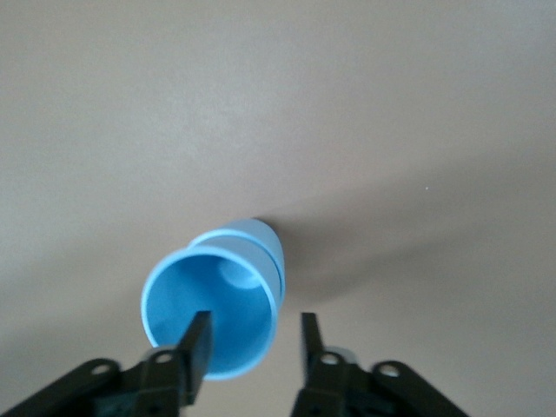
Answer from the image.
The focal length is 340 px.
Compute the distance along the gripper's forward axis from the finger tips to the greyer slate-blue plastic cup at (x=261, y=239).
10 cm

